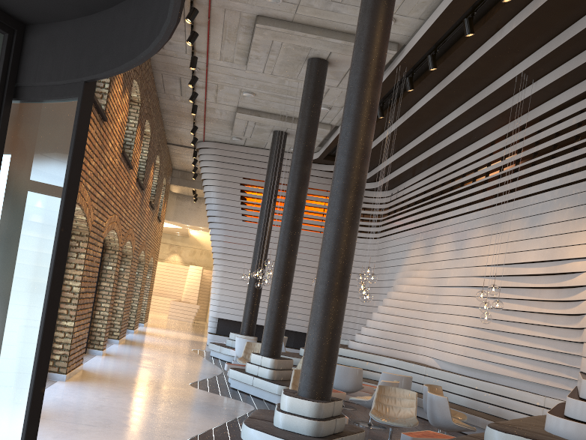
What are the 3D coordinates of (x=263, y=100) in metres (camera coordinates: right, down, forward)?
(-0.69, -2.69, 15.39)

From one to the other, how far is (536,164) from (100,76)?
949cm

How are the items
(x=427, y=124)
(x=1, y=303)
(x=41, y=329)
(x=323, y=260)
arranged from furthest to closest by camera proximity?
(x=427, y=124) → (x=323, y=260) → (x=1, y=303) → (x=41, y=329)

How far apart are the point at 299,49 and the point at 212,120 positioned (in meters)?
6.43

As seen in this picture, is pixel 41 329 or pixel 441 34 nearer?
pixel 41 329

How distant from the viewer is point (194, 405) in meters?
9.31

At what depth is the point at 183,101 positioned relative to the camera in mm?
16411

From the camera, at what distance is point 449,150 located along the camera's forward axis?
565 inches

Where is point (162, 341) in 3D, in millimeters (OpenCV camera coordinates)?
(-3781, 3521, 18820)

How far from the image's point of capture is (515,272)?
10603 millimetres

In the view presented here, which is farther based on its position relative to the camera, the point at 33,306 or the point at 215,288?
the point at 215,288

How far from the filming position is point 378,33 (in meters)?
7.46

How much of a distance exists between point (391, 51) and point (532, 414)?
20.4 feet

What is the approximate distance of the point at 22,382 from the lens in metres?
2.69

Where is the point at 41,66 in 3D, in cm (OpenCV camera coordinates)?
(-111, -67, 293)

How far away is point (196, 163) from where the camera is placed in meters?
24.1

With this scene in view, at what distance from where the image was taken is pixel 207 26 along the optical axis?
38.1 ft

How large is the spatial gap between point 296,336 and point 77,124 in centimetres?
1785

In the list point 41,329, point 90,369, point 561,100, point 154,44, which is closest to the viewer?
point 154,44

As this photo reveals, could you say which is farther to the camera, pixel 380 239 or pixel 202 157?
pixel 202 157

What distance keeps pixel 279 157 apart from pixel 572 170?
8.73 metres

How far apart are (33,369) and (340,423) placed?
509 cm

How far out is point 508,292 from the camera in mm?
10914
